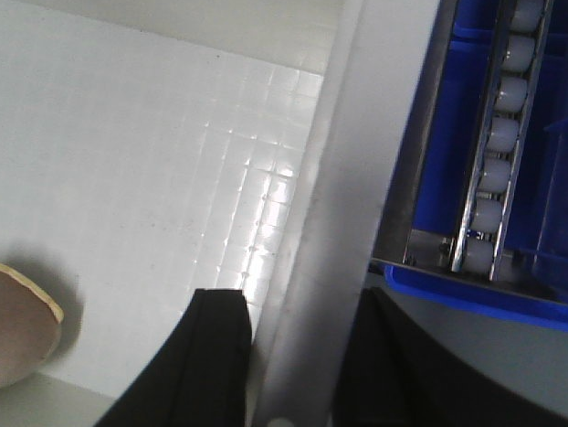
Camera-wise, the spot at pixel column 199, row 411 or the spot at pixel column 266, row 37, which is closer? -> The spot at pixel column 199, row 411.
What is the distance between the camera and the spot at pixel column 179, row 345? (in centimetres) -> 9.2cm.
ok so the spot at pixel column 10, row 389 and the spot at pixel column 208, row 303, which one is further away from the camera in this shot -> The spot at pixel column 10, row 389.
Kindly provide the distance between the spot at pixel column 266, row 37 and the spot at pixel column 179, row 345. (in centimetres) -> 21.5cm.
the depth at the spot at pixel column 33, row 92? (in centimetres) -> 33.8cm.
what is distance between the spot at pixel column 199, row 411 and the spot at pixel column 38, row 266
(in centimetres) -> 31.4cm.
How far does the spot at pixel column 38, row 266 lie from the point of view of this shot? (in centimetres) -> 33.7cm.
